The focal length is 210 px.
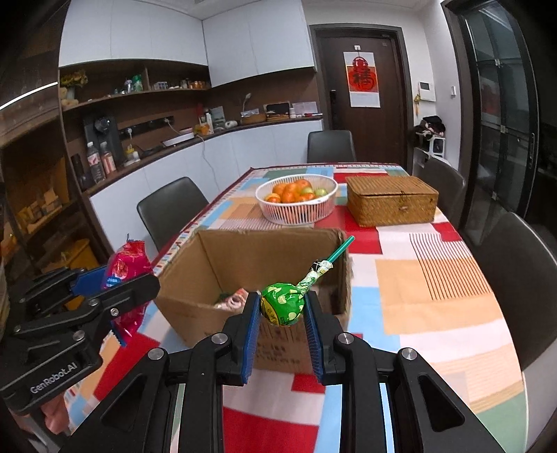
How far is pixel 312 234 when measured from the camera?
0.291 meters

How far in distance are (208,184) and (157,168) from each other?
1.806ft

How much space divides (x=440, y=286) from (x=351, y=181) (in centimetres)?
38.0

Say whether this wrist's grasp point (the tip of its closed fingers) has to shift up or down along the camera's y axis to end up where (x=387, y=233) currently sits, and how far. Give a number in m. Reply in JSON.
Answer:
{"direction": "up", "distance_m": 0.054}

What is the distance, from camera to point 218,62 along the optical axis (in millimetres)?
1471

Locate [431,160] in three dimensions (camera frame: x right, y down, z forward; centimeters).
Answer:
(66.5, -35.6, 73.8)

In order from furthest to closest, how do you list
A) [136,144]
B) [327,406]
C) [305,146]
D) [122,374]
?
[305,146], [136,144], [122,374], [327,406]

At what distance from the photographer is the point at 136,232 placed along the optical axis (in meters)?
0.973

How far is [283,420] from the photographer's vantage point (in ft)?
0.663

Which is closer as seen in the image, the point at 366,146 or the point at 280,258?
the point at 280,258

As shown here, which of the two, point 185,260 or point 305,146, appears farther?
point 305,146

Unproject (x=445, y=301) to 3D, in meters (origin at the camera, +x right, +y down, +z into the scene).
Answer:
(0.301, 0.114, 0.299)

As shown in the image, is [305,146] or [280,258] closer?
[280,258]

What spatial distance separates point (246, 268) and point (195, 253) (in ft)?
0.291

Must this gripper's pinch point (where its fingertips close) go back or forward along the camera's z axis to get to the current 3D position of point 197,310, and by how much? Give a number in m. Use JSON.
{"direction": "forward", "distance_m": 0.072}

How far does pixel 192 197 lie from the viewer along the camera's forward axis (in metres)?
0.999

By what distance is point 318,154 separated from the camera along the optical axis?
5.202ft

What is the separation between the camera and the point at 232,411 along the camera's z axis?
0.217 meters

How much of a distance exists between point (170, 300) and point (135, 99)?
1.708 m

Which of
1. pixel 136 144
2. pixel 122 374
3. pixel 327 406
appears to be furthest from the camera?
pixel 136 144

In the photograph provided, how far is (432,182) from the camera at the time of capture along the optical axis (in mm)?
692

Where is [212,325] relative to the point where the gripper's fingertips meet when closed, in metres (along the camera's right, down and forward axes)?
(-0.077, 0.057, 0.084)

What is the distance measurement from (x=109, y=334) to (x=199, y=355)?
1.538 ft

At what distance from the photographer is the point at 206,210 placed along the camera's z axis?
2.607ft

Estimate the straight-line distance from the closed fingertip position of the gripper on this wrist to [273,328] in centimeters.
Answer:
7.4

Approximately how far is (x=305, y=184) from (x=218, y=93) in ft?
6.691

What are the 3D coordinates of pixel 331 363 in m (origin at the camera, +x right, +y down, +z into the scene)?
(0.018, 0.045, 0.067)
